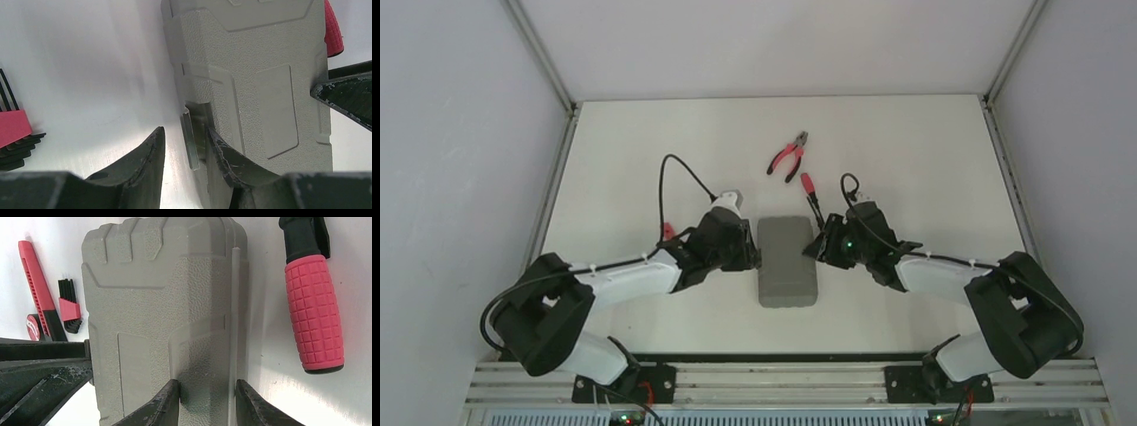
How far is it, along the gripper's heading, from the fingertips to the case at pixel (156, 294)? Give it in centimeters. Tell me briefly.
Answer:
Around 3.8cm to go.
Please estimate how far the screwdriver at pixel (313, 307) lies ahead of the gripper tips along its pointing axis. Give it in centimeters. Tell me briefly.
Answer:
About 1.1cm.
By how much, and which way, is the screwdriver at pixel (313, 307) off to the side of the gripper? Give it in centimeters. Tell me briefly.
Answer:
4.9cm right, more or less.
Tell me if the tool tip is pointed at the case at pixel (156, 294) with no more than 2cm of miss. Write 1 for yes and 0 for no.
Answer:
0
